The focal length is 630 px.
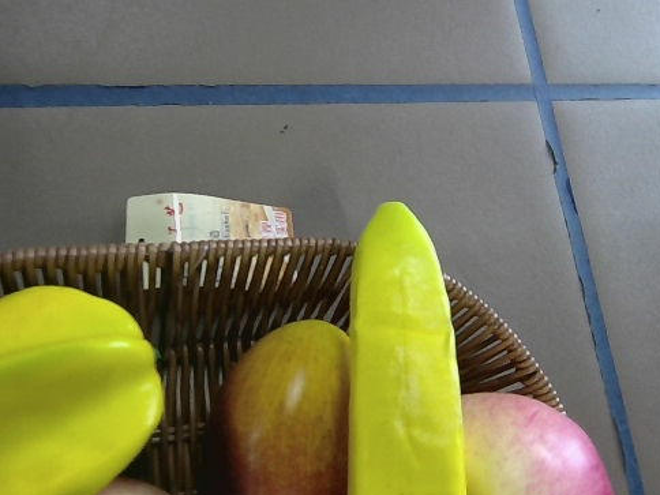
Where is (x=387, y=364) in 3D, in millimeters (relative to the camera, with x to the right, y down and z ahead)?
(17, 34, 187)

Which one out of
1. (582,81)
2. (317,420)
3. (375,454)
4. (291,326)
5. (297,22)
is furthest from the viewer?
(582,81)

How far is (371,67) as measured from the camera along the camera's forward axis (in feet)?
1.04

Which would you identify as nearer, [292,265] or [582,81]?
[292,265]

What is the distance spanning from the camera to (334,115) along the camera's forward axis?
0.999 ft

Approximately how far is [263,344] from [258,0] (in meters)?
0.17

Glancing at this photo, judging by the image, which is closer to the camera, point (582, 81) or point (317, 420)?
point (317, 420)

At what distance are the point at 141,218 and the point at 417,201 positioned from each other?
0.13 m

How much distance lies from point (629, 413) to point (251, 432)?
0.23 m

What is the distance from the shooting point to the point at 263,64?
29.5 centimetres

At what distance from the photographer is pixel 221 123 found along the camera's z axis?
281 mm

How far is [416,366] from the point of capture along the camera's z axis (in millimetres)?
186

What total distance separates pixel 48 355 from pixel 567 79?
12.54 inches

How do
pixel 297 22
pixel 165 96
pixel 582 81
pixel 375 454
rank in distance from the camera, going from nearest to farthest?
pixel 375 454 → pixel 165 96 → pixel 297 22 → pixel 582 81

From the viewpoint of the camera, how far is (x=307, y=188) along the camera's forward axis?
29.1 centimetres

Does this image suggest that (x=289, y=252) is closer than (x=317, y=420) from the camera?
No

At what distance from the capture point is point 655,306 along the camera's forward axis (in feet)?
1.18

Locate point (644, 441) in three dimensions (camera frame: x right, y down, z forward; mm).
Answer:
(163, 100, 338)

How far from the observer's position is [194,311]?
0.24 meters

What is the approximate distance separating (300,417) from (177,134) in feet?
0.45

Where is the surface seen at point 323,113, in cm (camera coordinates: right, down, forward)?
(-0.3, -6.5, 30.2)

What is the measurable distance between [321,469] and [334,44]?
0.670 ft

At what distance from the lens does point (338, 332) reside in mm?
230
